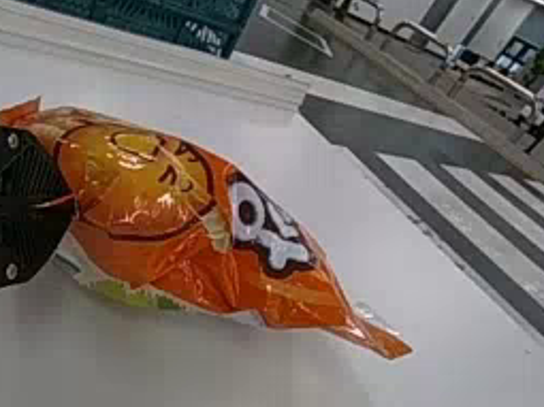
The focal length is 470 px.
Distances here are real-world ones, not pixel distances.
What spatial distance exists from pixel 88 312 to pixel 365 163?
3.095m

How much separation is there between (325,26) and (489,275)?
6.274m

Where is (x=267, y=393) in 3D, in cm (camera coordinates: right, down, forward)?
(-0.3, 10.6, 25.9)

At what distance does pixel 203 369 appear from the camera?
0.819 feet

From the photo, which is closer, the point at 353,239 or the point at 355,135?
the point at 353,239

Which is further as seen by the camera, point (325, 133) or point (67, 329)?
point (325, 133)

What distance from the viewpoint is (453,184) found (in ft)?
12.678

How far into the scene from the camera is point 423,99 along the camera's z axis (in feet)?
21.976

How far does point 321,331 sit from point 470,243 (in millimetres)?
2865

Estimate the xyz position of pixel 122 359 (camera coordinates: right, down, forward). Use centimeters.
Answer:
(-7.6, 8.0, 22.9)

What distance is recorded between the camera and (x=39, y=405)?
188 mm

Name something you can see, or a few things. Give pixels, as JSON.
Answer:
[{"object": "snack bag", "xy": [171, 226]}]

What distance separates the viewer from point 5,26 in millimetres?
417

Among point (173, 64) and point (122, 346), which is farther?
point (173, 64)

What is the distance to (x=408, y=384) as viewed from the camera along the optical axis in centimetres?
32.8

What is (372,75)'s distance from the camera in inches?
246.59

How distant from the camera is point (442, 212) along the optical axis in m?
3.187

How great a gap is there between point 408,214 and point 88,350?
275.0 cm
